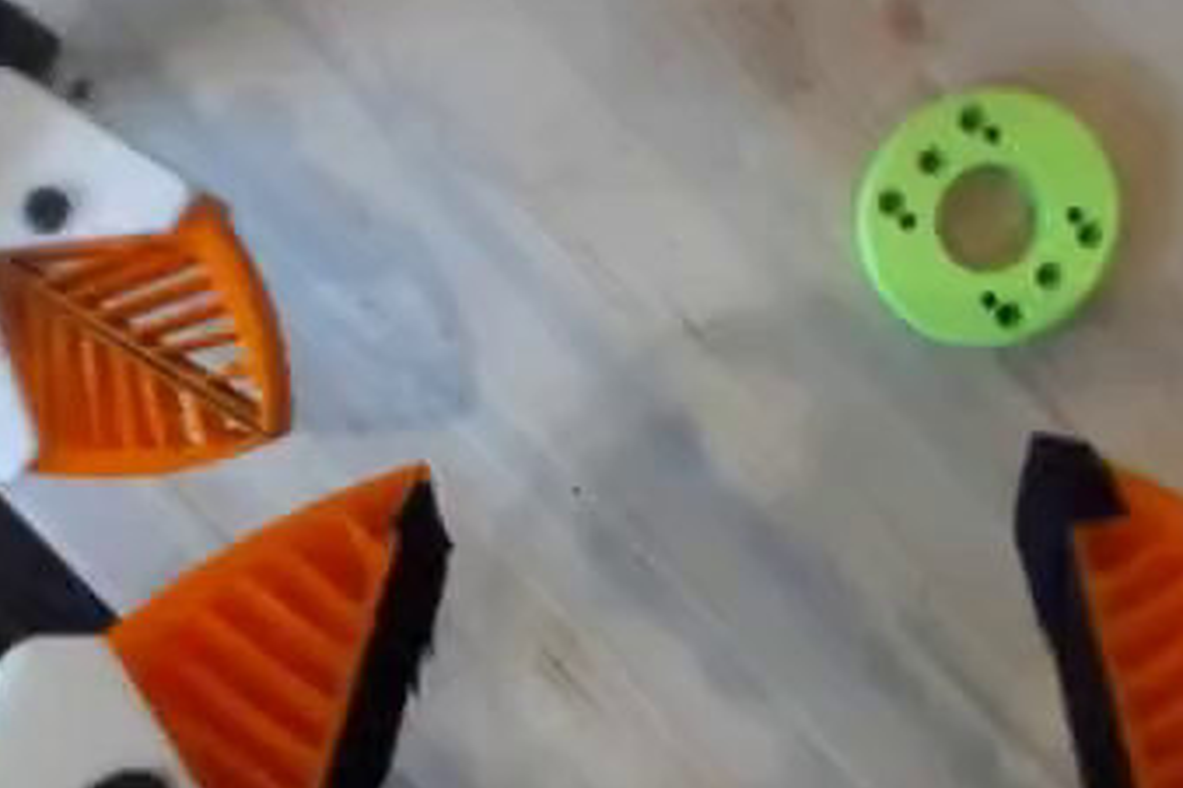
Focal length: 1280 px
How wide does the lime-green disc measure?
[A] 0.127 meters
[B] 0.089 meters
Answer: [B]
What's the distance to the lime-green disc from the camera position?
[A] 0.445 meters
[B] 0.307 meters
Answer: [A]
